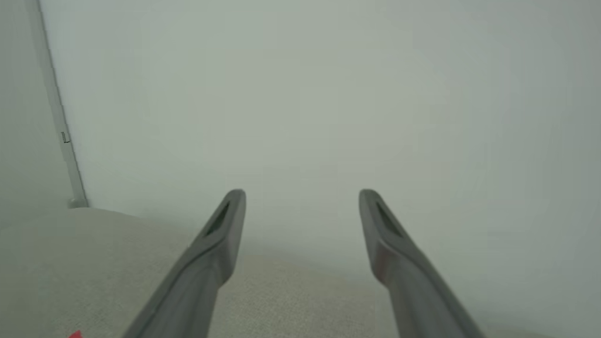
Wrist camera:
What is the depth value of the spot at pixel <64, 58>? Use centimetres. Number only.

84.0

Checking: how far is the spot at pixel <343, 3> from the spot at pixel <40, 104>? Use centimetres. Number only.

93.2

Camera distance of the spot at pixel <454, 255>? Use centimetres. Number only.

54.6

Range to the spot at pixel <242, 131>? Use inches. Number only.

26.0

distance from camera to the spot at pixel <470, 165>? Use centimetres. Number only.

49.7

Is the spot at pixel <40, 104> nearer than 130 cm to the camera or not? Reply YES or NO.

YES

